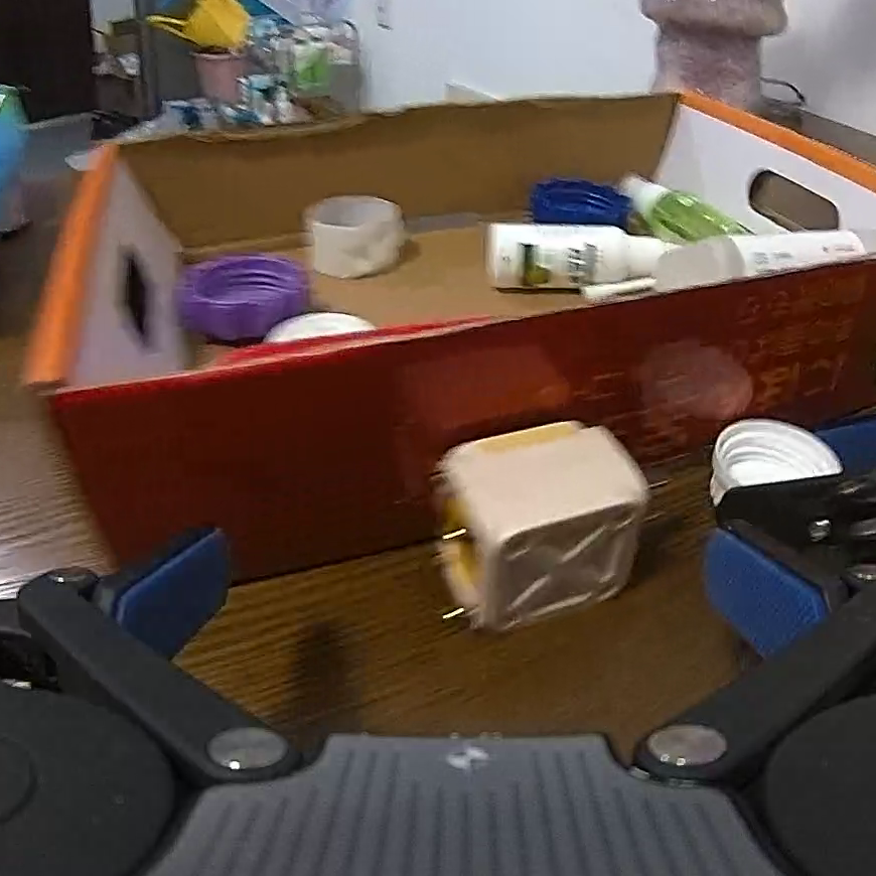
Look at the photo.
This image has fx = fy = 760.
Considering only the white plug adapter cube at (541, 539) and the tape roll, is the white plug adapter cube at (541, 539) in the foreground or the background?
the foreground

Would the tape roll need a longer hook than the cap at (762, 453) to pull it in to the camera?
yes

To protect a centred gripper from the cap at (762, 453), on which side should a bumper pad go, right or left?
right

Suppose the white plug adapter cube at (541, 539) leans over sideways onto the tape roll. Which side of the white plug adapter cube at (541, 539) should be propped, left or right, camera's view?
left

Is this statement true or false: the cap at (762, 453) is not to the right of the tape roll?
false

